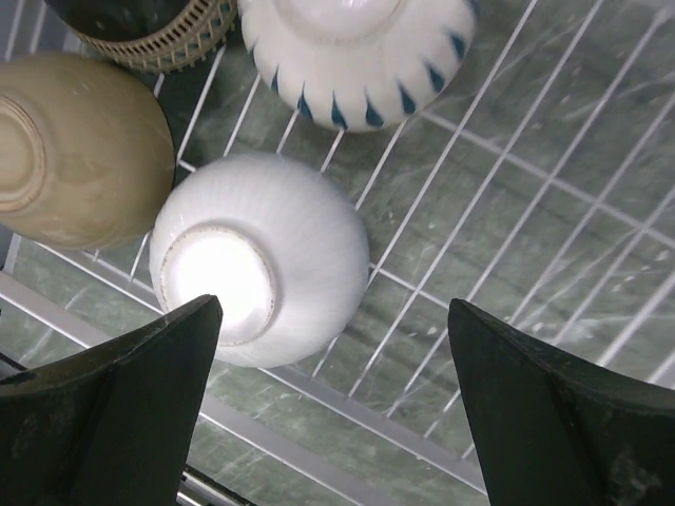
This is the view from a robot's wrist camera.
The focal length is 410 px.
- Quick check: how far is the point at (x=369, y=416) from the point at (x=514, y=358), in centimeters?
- 17 cm.
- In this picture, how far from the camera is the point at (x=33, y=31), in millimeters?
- 258 mm.
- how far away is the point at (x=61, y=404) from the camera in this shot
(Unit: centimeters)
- 6 cm.
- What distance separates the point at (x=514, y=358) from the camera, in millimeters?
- 98 mm.
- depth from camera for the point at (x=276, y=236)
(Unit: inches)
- 7 in.
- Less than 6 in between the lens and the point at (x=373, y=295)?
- No.
